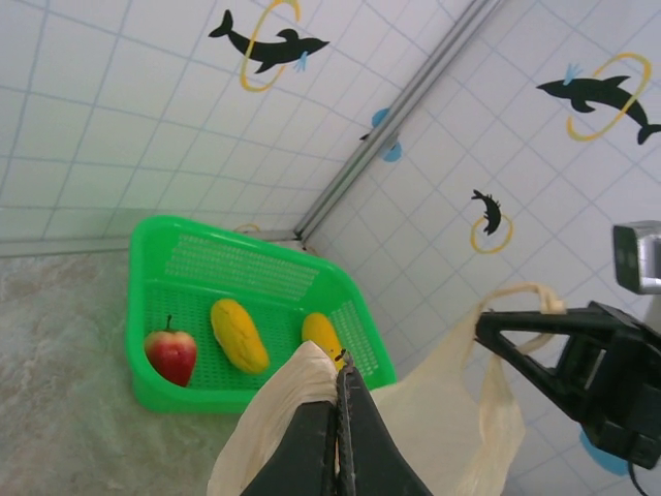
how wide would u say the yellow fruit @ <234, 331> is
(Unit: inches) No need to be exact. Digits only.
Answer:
2
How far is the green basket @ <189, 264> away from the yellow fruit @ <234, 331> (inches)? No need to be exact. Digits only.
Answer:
5
